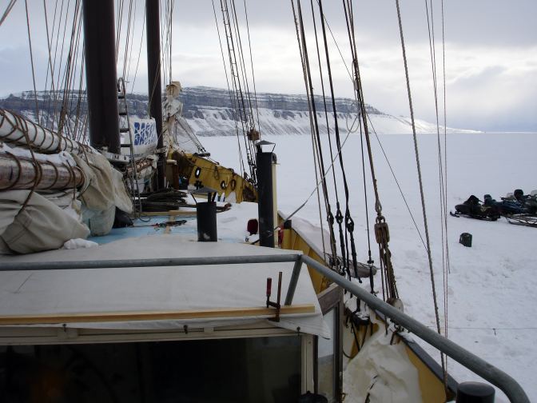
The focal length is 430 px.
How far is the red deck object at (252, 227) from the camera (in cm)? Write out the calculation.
Edges: (252, 218), (252, 235)
Physical size ≈ 21.8 cm
Size in the image = 235 − 218 = 17 px
Depth = focal length × physical size ÷ size in the image = 430 × 21.8 ÷ 17 = 551.4 cm
